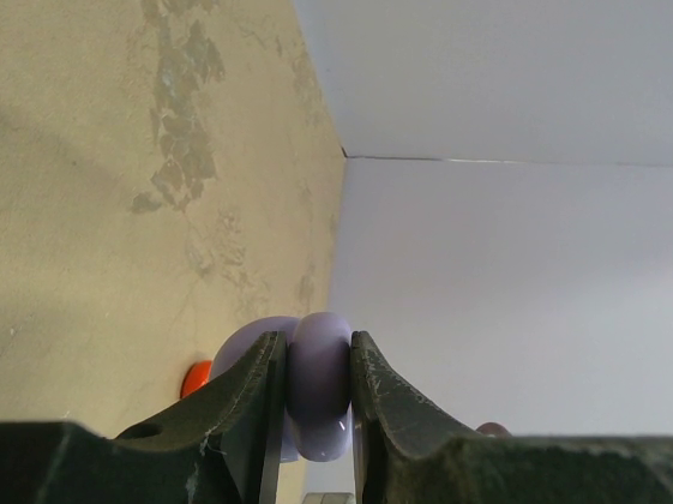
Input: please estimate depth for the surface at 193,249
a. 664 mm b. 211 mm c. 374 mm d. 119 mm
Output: c.
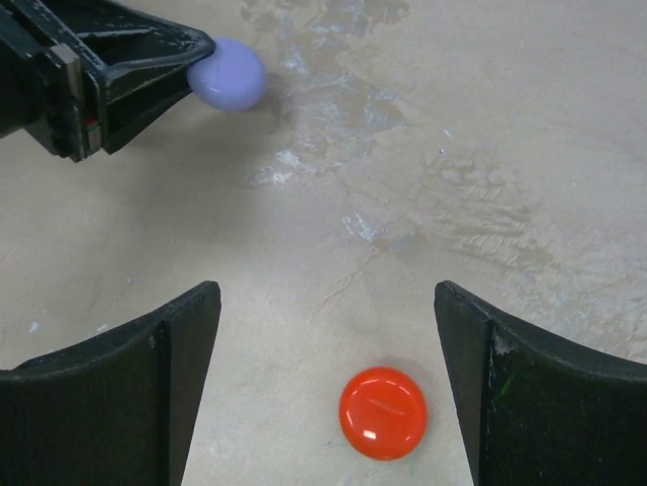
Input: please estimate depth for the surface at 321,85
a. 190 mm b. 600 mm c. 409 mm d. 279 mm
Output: d.
